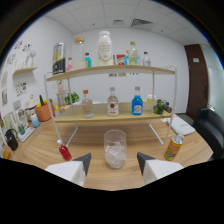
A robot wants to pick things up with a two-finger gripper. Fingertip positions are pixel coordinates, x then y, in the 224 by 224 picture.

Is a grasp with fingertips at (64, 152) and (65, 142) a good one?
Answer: No

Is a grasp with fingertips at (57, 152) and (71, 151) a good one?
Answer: No

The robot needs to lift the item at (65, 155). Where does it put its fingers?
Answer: [[56, 148], [68, 147]]

